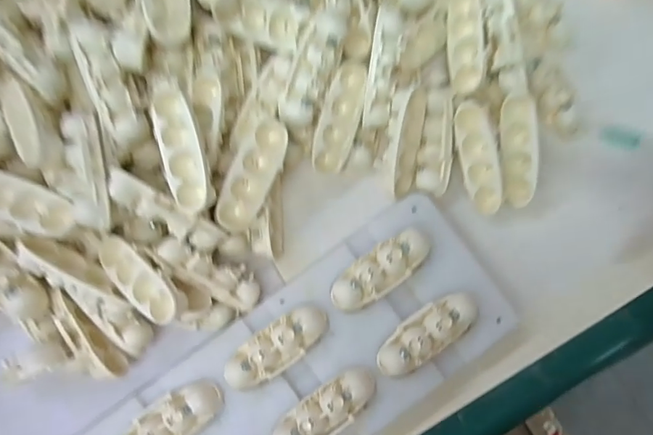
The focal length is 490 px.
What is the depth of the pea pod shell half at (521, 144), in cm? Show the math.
Edge pixels: (516, 94), (522, 207)
True size ≈ 6.7 cm
Size in the image = √((522 − 516)² + (207 − 94)²) = 113 px
Depth = focal length × true size / size in the image = 490 × 6.7 / 113 = 29.1 cm
